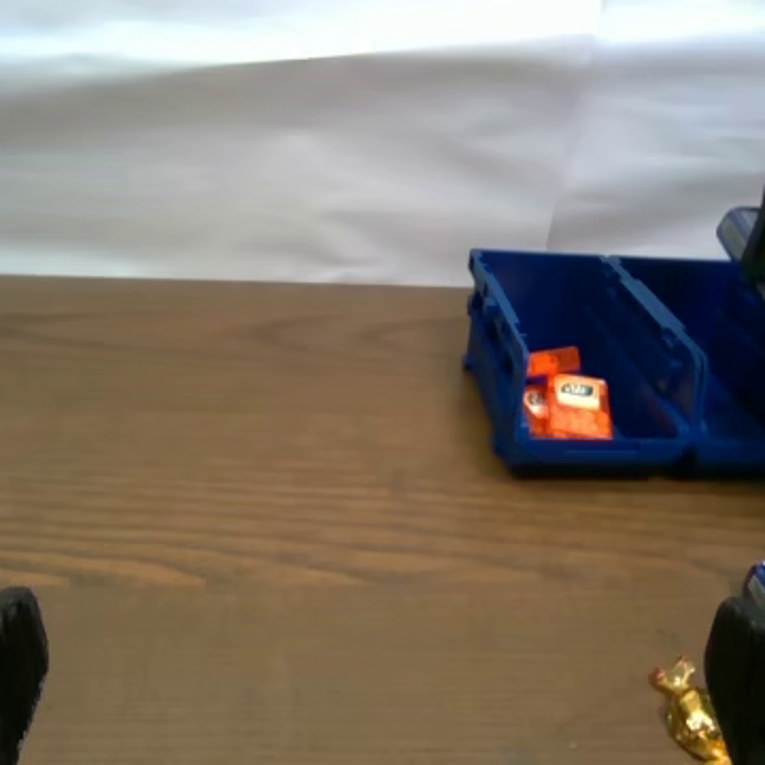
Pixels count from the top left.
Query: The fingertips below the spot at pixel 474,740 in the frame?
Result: no
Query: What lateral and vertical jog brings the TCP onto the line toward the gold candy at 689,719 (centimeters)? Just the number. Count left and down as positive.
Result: -12.1, +16.3
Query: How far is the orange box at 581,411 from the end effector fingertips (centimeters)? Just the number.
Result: 33.6
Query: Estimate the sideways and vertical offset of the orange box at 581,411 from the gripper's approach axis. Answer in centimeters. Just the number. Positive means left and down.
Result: -11.0, +12.1
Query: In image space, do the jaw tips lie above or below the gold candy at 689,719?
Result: above
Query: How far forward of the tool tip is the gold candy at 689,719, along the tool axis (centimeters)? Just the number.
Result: 11.9
